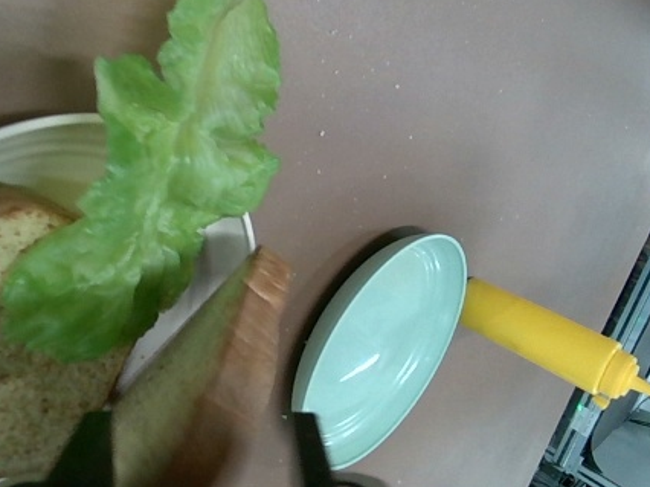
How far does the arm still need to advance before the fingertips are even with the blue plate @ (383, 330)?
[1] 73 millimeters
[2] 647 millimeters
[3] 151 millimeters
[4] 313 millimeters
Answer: [4]
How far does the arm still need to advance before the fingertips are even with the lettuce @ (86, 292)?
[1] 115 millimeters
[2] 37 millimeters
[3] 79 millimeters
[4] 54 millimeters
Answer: [4]
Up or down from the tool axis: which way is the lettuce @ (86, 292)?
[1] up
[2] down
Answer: [1]
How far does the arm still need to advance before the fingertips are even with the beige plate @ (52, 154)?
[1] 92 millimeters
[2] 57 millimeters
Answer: [2]
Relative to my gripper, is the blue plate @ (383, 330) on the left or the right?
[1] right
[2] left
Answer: [1]
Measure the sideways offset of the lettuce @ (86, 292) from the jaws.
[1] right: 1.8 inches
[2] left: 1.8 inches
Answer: [2]
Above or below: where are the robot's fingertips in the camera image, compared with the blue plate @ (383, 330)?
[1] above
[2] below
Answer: [2]
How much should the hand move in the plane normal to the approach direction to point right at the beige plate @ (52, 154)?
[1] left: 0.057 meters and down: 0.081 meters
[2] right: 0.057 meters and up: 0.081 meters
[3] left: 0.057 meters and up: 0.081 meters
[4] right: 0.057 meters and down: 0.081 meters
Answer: [3]
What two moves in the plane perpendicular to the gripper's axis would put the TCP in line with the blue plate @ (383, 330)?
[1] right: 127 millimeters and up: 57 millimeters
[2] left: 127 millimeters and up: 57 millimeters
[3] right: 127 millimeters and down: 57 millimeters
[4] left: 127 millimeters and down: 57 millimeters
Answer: [3]
